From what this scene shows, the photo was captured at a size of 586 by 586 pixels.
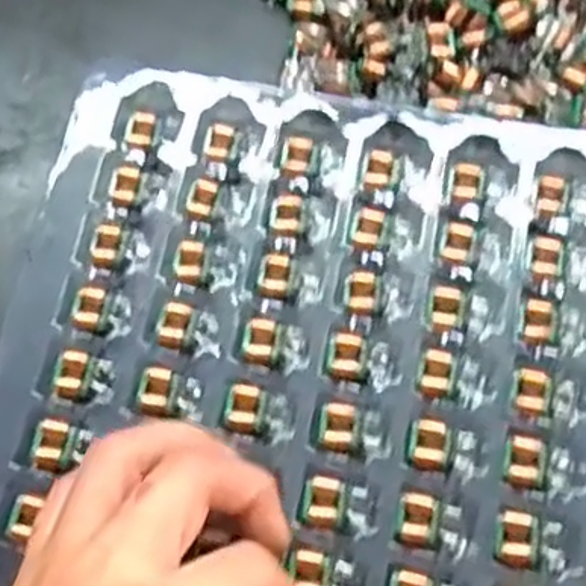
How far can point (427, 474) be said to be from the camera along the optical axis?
30.4 centimetres

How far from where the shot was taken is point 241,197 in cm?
33.6

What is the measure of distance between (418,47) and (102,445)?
189 mm

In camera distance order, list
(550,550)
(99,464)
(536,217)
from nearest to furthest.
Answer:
(99,464)
(550,550)
(536,217)

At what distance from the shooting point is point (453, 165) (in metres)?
0.339

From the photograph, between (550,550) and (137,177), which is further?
(137,177)

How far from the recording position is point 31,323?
0.323 m

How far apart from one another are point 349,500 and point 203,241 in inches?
4.02

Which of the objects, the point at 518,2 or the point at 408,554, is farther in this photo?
the point at 518,2

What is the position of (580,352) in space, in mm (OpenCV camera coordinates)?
(96, 19, 316)

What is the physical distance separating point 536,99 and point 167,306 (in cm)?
15.5

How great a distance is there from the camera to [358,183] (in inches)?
13.29

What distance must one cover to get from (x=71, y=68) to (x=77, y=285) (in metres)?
0.096

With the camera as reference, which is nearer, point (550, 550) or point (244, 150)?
point (550, 550)

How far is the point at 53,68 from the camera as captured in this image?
0.368 meters

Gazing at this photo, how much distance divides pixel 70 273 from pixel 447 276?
0.132 m

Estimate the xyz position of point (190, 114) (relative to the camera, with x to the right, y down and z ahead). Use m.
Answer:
(-0.038, -0.066, 0.342)

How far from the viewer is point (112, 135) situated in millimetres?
345

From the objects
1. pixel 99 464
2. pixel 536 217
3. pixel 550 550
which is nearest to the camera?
pixel 99 464

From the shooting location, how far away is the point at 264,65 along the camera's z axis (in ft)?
1.182

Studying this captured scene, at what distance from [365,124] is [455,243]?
0.176ft

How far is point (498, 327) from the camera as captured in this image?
1.033 feet

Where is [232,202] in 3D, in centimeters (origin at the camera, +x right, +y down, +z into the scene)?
(-2.2, -3.3, 33.6)
